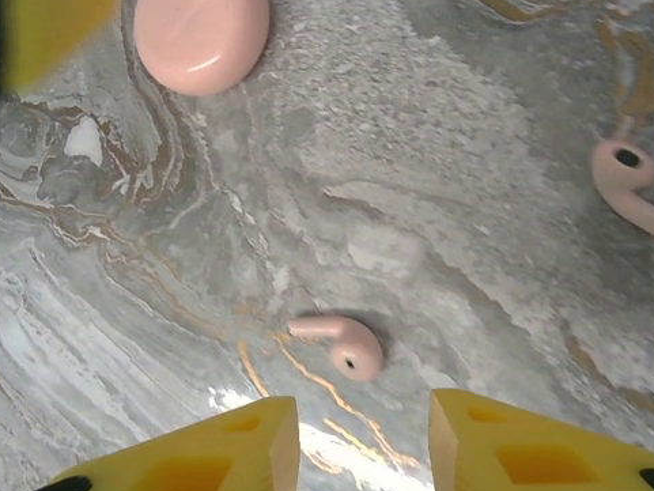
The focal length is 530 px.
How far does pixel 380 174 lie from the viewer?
6.41 inches

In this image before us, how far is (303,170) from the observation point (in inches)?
6.85

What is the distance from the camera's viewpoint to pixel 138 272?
0.674 feet

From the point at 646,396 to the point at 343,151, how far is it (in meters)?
0.109

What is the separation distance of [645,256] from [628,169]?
0.086ft

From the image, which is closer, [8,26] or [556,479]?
[556,479]

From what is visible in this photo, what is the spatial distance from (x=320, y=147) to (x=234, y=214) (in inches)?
1.54

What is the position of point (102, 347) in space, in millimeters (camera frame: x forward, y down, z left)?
(214, 40, 87)

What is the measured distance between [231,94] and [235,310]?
0.075m

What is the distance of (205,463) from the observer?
74 millimetres

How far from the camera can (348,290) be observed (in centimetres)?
16.8

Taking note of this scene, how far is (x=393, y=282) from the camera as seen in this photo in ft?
0.531

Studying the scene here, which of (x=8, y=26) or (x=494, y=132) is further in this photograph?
(x=494, y=132)

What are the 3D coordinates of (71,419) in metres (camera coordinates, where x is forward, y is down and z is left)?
(0.222, 0.070, 0.102)

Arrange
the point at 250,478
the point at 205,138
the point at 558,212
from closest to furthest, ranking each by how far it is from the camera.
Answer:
the point at 250,478 < the point at 558,212 < the point at 205,138

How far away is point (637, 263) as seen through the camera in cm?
13.3

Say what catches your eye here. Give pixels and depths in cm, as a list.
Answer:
- case (201, 18): 16.5 cm

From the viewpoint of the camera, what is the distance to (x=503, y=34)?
0.477 feet
